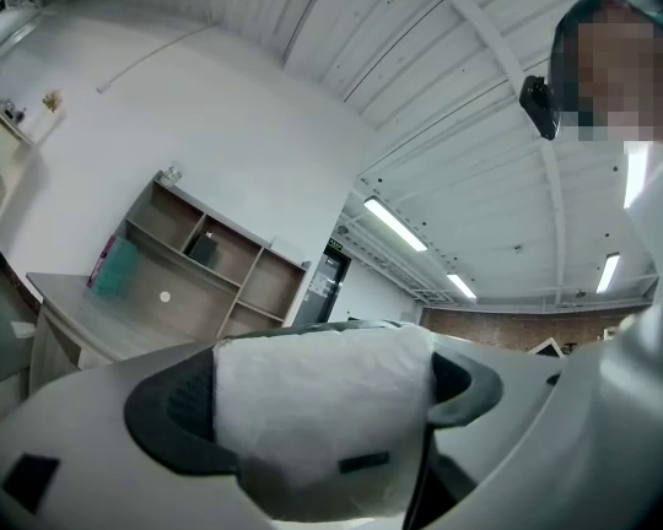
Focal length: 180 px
Input: Say whether the spot at pixel (x=200, y=260) sits closer to the lens than the spot at pixel (x=392, y=91) does. Format: JSON
Output: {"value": true}
Input: Work out how far the spot at pixel (x=453, y=234) is from the camera's viewpoint. (in metres) Format: JSON
Output: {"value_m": 2.59}
Input: Let me know whether the spot at pixel (x=339, y=80) is farther from the camera than 2.1 m. Format: JSON
Output: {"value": false}
Input: Is the spot at pixel (x=301, y=169) or the spot at pixel (x=343, y=304) the nearer one? Format: JSON
Output: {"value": "spot at pixel (x=301, y=169)"}
Input: What's the camera depth reading for the spot at pixel (x=338, y=204), in metres? Format: JSON
Output: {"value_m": 1.23}
Input: The spot at pixel (x=343, y=304) to the spot at pixel (x=338, y=204), how far, in metres? Format: JSON
Output: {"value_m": 3.25}
Input: If I drew a straight line from the spot at pixel (x=200, y=260) to the spot at pixel (x=453, y=234), how long would it be, in metres? Format: JSON
Output: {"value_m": 3.14}
